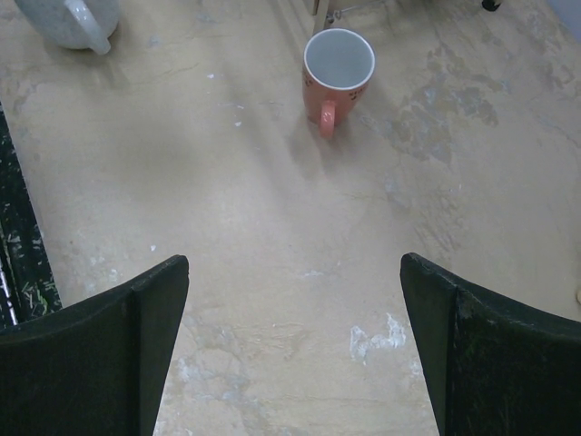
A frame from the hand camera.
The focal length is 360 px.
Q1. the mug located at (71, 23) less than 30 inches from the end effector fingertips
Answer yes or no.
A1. yes

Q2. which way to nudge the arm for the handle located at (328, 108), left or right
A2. right

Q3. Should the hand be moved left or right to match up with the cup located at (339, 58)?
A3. right

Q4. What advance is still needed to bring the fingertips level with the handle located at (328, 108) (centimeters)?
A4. 21.4 centimeters

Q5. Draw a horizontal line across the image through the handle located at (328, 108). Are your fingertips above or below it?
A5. below

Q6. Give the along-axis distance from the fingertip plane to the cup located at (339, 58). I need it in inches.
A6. 10.8 inches

